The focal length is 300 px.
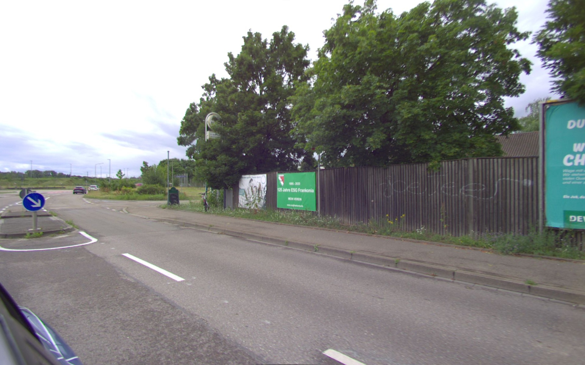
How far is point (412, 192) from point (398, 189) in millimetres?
423

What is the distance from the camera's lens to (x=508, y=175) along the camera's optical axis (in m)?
6.91

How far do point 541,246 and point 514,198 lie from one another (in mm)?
1139

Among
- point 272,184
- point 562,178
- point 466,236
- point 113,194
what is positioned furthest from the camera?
point 113,194

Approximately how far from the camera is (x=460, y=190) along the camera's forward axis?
7617 mm

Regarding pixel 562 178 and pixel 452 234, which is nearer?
pixel 562 178

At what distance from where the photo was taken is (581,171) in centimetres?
597

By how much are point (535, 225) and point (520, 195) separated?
0.69 meters

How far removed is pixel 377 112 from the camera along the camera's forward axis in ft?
29.2

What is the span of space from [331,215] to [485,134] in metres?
5.48

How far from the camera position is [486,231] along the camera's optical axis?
23.6 ft

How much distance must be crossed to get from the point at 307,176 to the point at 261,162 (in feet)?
20.1

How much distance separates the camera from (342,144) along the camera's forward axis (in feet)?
29.4

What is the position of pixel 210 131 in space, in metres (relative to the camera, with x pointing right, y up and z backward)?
(-4.26, 2.67, -16.77)

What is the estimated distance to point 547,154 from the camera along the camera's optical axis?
6.30 metres

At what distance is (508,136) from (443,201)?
376 centimetres

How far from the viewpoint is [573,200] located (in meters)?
6.05

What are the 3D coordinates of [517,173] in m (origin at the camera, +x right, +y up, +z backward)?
(5.11, 0.18, -6.77)

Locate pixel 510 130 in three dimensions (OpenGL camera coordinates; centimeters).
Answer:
(683, 153, -933)

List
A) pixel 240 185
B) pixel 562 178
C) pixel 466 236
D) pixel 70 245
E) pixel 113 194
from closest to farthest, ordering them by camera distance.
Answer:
pixel 562 178
pixel 466 236
pixel 70 245
pixel 240 185
pixel 113 194

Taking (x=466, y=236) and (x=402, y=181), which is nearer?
(x=466, y=236)

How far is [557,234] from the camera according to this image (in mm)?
6114

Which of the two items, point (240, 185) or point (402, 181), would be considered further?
point (240, 185)
